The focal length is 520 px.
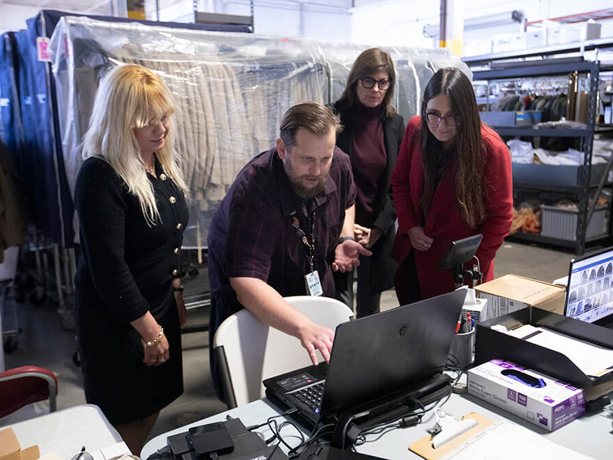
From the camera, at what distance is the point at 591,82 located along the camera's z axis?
466 cm

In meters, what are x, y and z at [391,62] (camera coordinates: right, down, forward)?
(0.40, -0.80, 2.50)

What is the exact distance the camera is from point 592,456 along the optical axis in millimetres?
1039

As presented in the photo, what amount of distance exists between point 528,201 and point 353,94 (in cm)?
381

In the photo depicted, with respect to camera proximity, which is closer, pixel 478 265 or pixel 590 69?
pixel 478 265

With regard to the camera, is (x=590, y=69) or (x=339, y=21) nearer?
(x=590, y=69)

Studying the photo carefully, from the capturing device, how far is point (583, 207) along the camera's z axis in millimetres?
4903

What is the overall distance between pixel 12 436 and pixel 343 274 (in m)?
1.42

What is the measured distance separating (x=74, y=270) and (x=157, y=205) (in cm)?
188

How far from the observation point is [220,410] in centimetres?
253

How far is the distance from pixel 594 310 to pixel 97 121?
1.59 meters

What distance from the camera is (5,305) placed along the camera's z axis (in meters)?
4.13

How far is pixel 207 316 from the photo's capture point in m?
3.74

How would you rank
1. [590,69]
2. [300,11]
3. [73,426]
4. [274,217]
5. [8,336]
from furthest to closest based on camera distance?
1. [300,11]
2. [590,69]
3. [8,336]
4. [274,217]
5. [73,426]

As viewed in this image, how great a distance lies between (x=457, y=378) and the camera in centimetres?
135

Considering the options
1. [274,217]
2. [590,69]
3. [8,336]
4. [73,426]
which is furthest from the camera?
[590,69]

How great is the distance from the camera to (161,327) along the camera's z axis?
1684 mm

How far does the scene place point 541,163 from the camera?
5.23 m

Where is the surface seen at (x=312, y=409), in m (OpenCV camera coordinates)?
(0.01, 0.40, 1.18)

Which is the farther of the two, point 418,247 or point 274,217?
point 418,247

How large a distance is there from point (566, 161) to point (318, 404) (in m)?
4.70

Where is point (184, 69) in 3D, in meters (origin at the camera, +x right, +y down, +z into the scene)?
(-0.69, -0.91, 2.97)

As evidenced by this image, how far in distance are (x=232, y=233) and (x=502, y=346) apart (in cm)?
80
